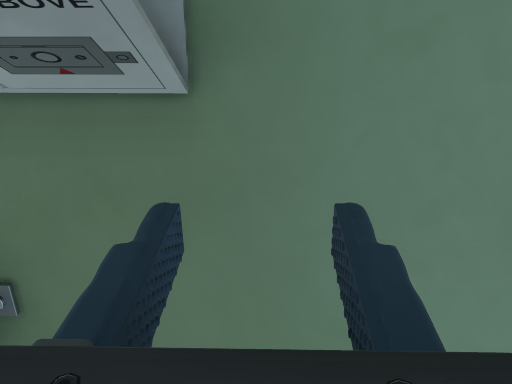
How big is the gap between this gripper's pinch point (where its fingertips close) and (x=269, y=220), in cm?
9.8

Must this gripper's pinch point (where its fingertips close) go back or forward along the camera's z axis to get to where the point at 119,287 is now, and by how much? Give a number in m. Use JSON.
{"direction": "back", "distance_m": 0.051}

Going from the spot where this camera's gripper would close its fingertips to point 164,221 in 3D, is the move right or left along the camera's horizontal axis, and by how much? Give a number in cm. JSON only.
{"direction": "left", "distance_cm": 3.0}

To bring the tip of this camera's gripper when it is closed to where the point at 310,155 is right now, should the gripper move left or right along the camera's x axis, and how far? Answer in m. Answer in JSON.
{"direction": "right", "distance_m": 0.029}

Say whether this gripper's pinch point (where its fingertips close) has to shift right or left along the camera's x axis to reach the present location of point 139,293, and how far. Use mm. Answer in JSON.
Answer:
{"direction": "left", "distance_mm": 29}

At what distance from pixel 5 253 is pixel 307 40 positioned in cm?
21.9

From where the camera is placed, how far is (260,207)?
0.847 ft

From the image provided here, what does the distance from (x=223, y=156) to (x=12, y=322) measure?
0.19m

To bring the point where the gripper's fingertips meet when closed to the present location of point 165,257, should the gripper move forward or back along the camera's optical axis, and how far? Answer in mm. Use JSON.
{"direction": "back", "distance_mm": 24}

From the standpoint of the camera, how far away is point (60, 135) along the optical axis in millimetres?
247

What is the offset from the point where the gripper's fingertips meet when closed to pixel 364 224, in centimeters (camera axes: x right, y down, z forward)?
(3.3, -0.3, -2.2)

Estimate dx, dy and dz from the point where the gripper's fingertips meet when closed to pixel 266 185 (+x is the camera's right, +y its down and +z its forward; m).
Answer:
(0.005, -0.016, 0.089)

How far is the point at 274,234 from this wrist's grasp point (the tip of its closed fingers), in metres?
0.10

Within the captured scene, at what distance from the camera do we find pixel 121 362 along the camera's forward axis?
0.239 feet

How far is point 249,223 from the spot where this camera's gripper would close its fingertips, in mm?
100

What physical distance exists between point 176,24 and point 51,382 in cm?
18.5

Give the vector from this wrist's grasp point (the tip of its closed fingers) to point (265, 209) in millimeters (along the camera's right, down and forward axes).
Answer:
(5, -3, 95)

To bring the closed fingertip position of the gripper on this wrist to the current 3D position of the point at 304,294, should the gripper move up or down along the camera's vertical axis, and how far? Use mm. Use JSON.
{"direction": "down", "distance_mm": 51}

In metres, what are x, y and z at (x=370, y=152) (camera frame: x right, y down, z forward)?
(0.061, -0.021, 0.242)

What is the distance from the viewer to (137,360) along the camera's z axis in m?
0.07
